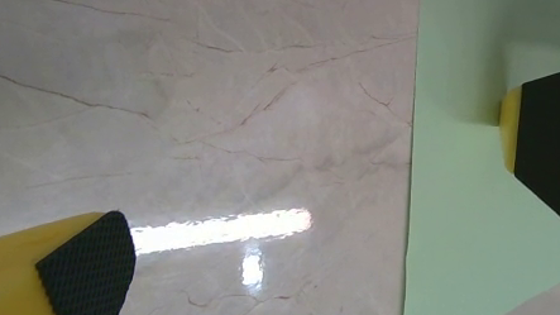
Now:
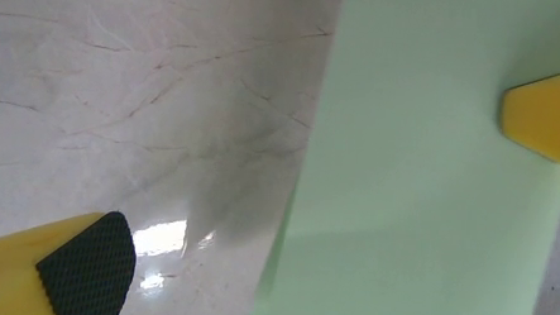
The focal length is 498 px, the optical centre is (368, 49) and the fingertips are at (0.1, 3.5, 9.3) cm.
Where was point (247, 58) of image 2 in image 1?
[365, 59]
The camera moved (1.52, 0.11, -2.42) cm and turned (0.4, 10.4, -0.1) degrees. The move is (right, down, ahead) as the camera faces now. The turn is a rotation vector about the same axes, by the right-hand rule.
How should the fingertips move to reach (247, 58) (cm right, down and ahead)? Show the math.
Match in image 1: (365, 59)
Lens distortion: small
Without the rotation = (365, 59) rotated by (-0.4, -10.4, 0.1) degrees = (273, 63)
Shift in x = 273 − 247 = 26 px
Pixels from centre = 273 − 368 = -95 px
Depth = (focal length × move right − pixels from centre × move ahead) / shift = (498 × 1.52 − (-95) × (-2.42)) / 26 = (756.96 − 229.9) / 26 = 527.06 / 26 = 20.3 cm
Right of the camera = (x − centre x) × depth / focal length = (247 − 368) × 20.3 / 498 = -4.9 cm
Down from the camera = (y − centre y) × depth / focal length = (58 − 49) × 20.3 / 498 = 0.4 cm
From the fingertips = (right, down, depth) − fingertips = (-4.9, 0.4, 20.3) − (0.1, 3.5, 9.3) = (-5.0, -3.1, 11.0) cm
Between the fingers? no
